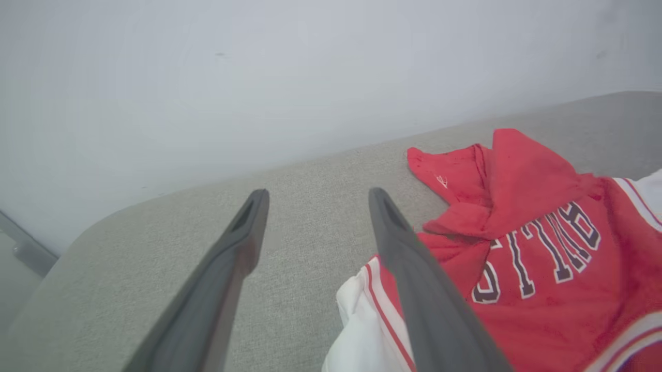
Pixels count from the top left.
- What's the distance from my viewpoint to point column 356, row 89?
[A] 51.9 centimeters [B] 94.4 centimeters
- A
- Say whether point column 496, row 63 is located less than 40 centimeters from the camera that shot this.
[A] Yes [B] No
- B
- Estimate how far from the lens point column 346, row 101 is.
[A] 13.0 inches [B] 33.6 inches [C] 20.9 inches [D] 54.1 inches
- C
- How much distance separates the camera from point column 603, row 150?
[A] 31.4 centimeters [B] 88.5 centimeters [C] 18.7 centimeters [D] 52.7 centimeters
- A
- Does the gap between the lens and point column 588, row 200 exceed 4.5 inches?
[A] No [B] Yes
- B
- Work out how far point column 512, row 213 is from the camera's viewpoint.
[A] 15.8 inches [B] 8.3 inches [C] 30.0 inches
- B
